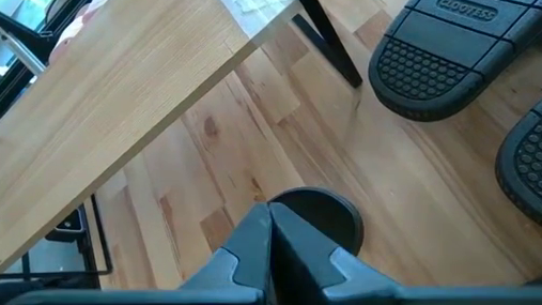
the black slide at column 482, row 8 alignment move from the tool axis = 16.1 centimetres to the right, 7.0 centimetres up
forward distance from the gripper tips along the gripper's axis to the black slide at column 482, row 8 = 16.7 centimetres
